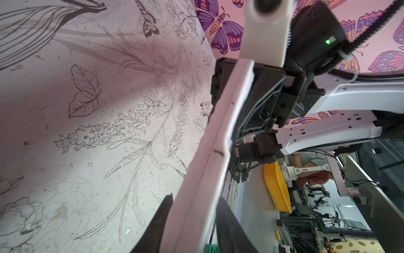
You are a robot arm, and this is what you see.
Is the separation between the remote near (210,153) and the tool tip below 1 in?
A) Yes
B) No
B
